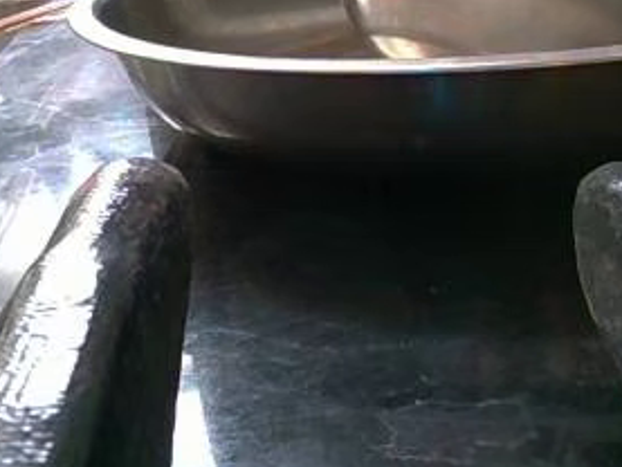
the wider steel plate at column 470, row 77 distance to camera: 12.7 centimeters
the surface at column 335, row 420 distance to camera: 11.1 centimeters
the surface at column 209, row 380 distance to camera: 12.2 centimeters
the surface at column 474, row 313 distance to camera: 13.0 centimeters
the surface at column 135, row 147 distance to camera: 21.6 centimeters
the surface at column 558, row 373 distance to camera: 11.4 centimeters
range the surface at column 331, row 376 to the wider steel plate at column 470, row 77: 4.7 centimeters
